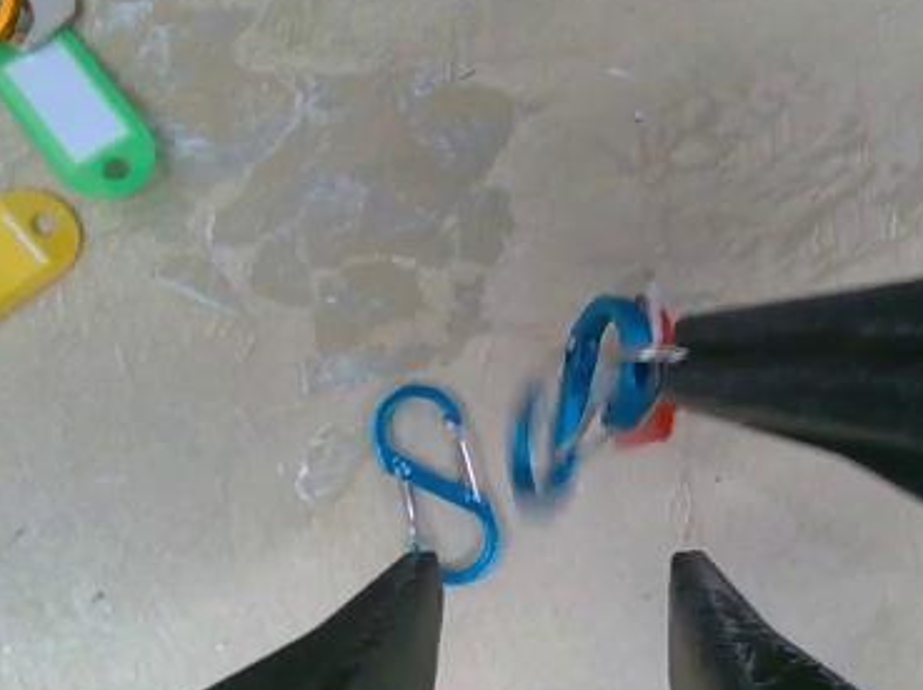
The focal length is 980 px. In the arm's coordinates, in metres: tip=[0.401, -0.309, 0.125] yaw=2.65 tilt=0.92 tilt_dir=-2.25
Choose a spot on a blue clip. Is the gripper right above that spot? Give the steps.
Blue clip: pixel (413, 476)
Spot straight below the gripper: (479, 533)
Error right in the picture ≈ -0.016 m
Error up in the picture ≈ 0.015 m
Picture right, in the arm's axes = (cos(yaw), sin(yaw)) = (cos(2.65), sin(2.65)) = (-0.882, 0.472)
Picture up, in the arm's axes = (-sin(yaw), cos(yaw)) = (-0.472, -0.882)
Move = error right × picture right + error up × picture up = -0.016 × (-0.882, 0.472) + 0.015 × (-0.472, -0.882) = (0.007, -0.021) m
Goal = tip + move = (0.401, -0.309) + (0.007, -0.021) = (0.408, -0.330) m
Length of the move = √(0.007² + (-0.021)²) = 0.022 m
Lined up (within 0.02 m)? 0.022 ≥ 0.02, so no
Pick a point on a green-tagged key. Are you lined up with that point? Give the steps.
Green-tagged key: pixel (58, 91)
Spot straight below the gripper: (479, 533)
Error right in the picture ≈ -0.099 m
Error up in the picture ≈ 0.105 m
Picture right, in the arm's axes = (cos(yaw), sin(yaw)) = (cos(2.65), sin(2.65)) = (-0.882, 0.472)
Picture up, in the arm's axes = (-sin(yaw), cos(yaw)) = (-0.472, -0.882)
Move = error right × picture right + error up × picture up = -0.099 × (-0.882, 0.472) + 0.105 × (-0.472, -0.882) = (0.038, -0.139) m
Goal = tip + move = (0.401, -0.309) + (0.038, -0.139) = (0.439, -0.448) m
Length of the move = √(0.038² + (-0.139)²) = 0.144 m
Lined up (within 0.02 m)? 0.144 ≥ 0.02, so no
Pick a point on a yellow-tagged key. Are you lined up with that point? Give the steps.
Yellow-tagged key: pixel (21, 241)
Spot straight below the gripper: (479, 533)
Error right in the picture ≈ -0.107 m
Error up in the picture ≈ 0.070 m
Picture right, in the arm's axes = (cos(yaw), sin(yaw)) = (cos(2.65), sin(2.65)) = (-0.882, 0.472)
Picture up, in the arm's axes = (-sin(yaw), cos(yaw)) = (-0.472, -0.882)
Move = error right × picture right + error up × picture up = -0.107 × (-0.882, 0.472) + 0.070 × (-0.472, -0.882) = (0.061, -0.112) m
Goal = tip + move = (0.401, -0.309) + (0.061, -0.112) = (0.462, -0.421) m
Length of the move = √(0.061² + (-0.112)²) = 0.128 m
Lined up (within 0.02 m)? 0.128 ≥ 0.02, so no
